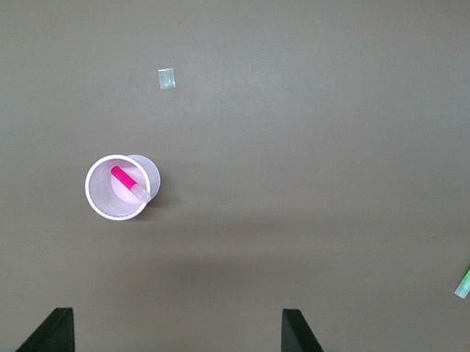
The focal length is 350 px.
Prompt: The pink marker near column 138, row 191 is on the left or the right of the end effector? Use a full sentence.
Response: In this image, the pink marker near column 138, row 191 sits on the gripper's left.

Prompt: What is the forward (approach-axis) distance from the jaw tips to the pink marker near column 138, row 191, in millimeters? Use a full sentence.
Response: In the gripper's forward direction, the gap from the tips to the pink marker near column 138, row 191 measures 311 millimeters.

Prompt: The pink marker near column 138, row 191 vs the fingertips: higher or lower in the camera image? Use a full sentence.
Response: In the camera image, the pink marker near column 138, row 191 appears higher than the fingertips.

